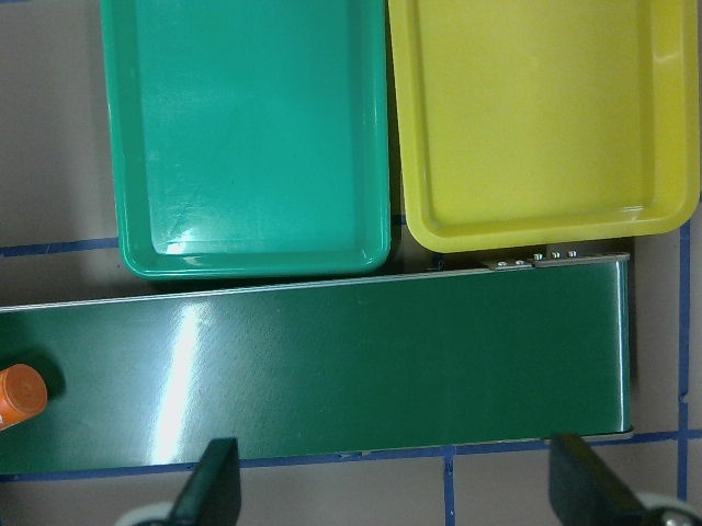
Question: How far left or right should I steer the arm to line up with the orange cylinder located at (23,388)? Give it in cm. Spell it out.
Answer: twenty-nine centimetres to the left

Question: Along the gripper's pointing direction, how far is the fingertip plane from the orange cylinder located at (23,388)? Give it in cm. Spell it out.
Answer: twenty-six centimetres

